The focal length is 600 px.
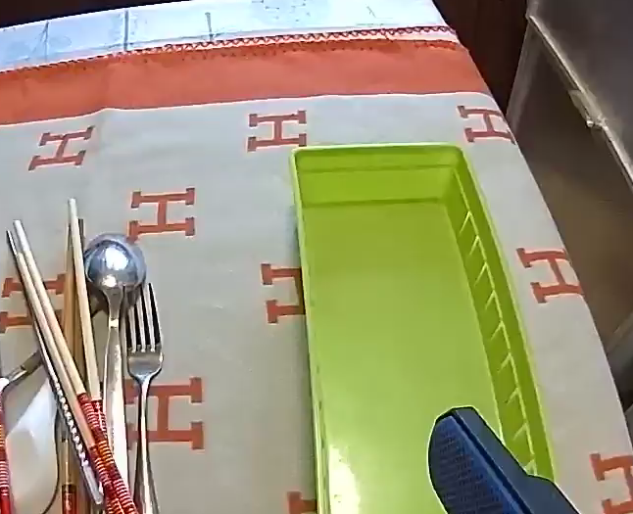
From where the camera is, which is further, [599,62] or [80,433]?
[599,62]

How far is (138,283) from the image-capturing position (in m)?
0.365

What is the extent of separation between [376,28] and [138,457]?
462mm

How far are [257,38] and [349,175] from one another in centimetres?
23.0

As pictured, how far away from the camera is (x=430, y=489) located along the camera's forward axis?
0.990 ft

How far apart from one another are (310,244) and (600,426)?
223mm

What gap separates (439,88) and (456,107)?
2.8 centimetres

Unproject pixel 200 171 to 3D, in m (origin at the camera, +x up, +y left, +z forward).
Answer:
(0.064, 0.086, 0.440)

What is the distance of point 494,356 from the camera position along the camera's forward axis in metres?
0.342

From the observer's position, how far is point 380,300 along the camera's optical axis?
374 mm

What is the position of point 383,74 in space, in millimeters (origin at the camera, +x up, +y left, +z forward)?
(161, -65, 522)

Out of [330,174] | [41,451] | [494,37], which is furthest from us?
[494,37]

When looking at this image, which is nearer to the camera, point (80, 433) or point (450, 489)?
point (450, 489)

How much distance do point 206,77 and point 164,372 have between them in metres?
0.286

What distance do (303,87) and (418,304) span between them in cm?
23.2

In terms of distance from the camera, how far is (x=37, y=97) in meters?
0.494

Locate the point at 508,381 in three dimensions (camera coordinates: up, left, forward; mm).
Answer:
(-69, -110, 323)

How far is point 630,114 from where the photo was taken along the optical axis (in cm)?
78.6

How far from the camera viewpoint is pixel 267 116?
480 millimetres

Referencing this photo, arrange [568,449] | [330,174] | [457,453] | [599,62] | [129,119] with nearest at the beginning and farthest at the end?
[457,453] < [568,449] < [330,174] < [129,119] < [599,62]

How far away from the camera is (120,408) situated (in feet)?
1.044

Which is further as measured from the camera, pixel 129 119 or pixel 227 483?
pixel 129 119

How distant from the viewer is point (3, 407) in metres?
0.301
